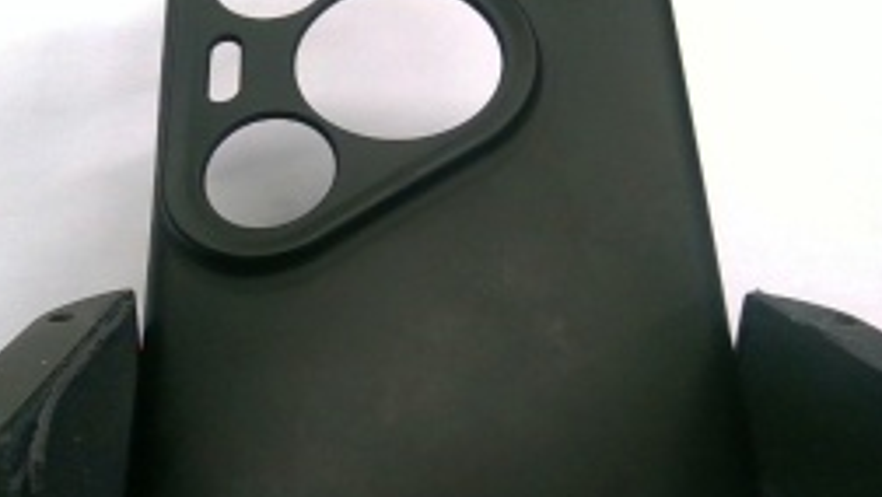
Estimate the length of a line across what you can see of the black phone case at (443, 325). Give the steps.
Real size: about 6.8 cm
Edges: (148, 325), (726, 325)
Apparent size = 726 - 148 = 578 px
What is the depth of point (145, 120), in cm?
15.8
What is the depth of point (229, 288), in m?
0.092
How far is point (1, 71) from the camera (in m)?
0.156
